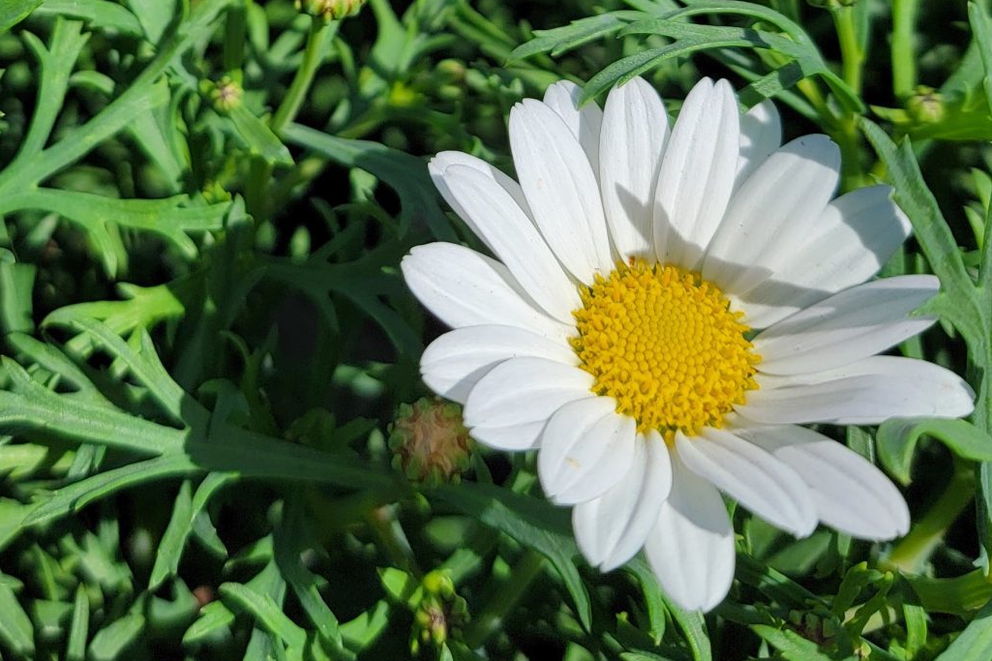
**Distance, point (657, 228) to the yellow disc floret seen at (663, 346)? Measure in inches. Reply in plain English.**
Around 0.5 inches.

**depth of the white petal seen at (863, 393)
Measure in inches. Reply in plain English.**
It's roughly 5.5 inches from the lens.

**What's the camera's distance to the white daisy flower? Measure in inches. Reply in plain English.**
About 6.1 inches from the camera.

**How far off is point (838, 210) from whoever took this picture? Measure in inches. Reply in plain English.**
6.0 inches, roughly.

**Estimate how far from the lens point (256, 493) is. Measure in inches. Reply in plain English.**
Its depth is about 7.0 inches.

